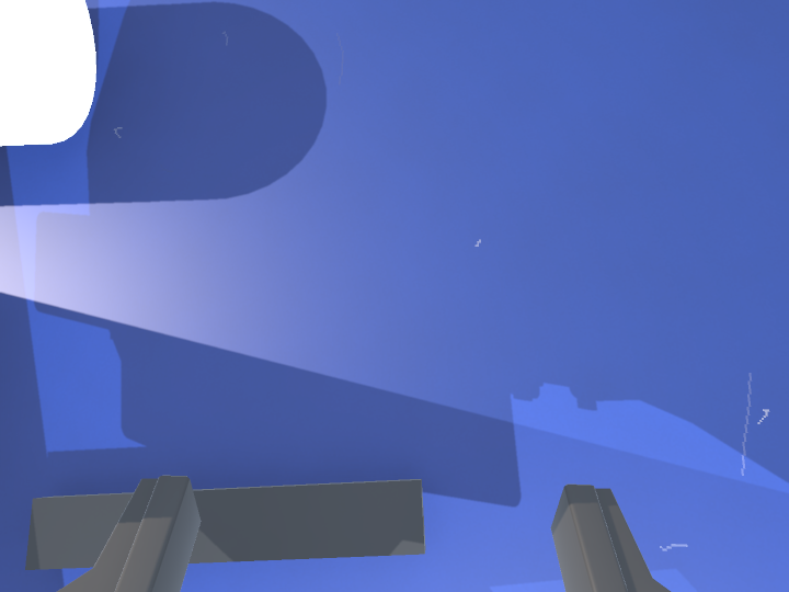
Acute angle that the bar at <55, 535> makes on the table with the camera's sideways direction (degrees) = 3
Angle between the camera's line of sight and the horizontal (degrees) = 74
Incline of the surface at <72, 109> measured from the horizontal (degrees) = 90
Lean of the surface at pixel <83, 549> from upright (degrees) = 90
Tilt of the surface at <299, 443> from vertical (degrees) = 90
